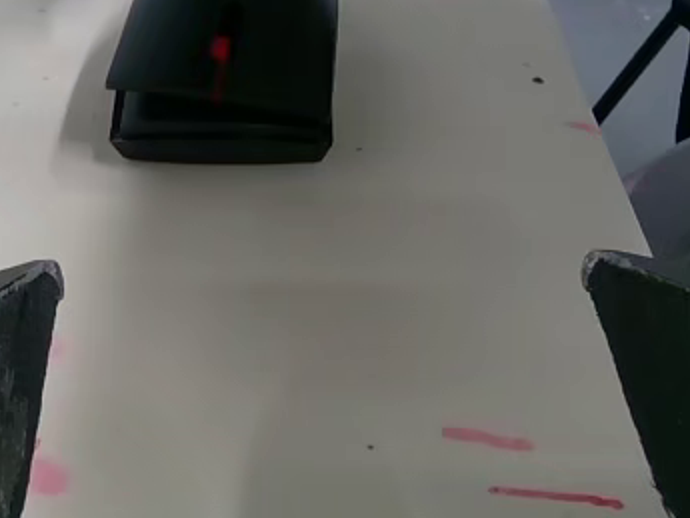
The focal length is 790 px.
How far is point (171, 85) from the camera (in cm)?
20.2
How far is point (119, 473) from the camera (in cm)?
15.0
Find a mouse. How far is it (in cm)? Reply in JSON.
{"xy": [221, 75], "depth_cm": 20.5}
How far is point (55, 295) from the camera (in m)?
0.10
